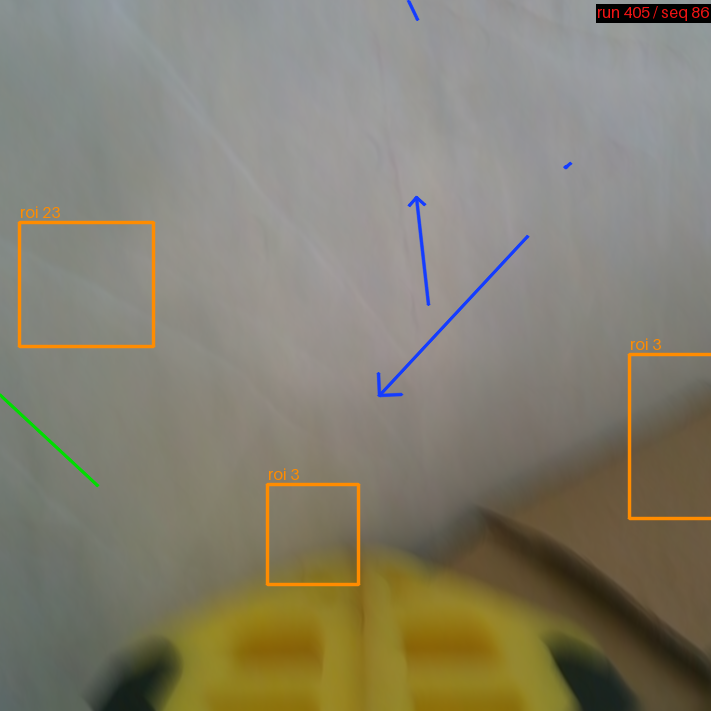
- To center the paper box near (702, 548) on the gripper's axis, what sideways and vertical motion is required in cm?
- 4.9 centimetres to the right and 1.2 centimetres up
